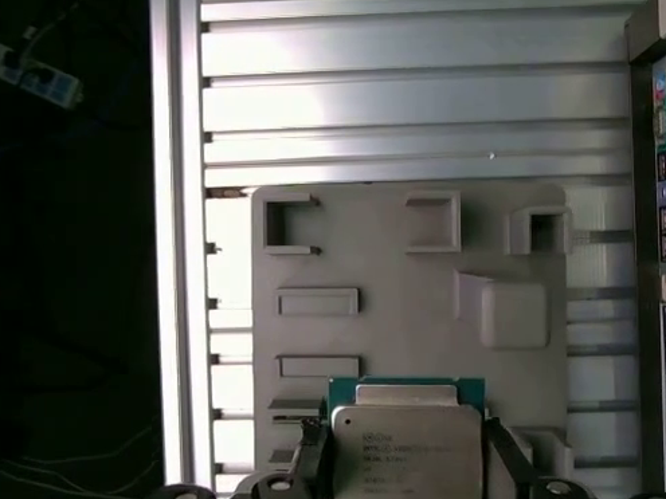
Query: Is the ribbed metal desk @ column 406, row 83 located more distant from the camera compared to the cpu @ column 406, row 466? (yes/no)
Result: Yes
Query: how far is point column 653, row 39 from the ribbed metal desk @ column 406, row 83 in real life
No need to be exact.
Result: About 16cm
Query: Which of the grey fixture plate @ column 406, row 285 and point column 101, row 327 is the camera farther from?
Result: Point column 101, row 327
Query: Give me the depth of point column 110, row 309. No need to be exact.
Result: About 124cm
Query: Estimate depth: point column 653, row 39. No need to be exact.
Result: About 31cm
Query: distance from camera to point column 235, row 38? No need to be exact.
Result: About 39cm
